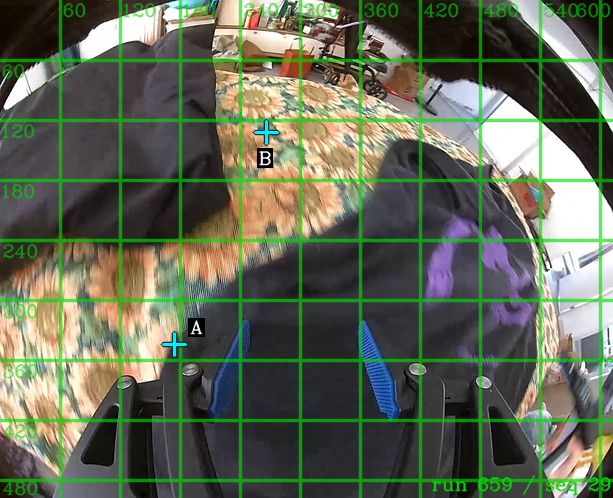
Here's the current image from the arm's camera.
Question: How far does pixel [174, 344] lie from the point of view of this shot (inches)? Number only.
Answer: 5.3

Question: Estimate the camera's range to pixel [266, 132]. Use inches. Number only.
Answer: 9.6

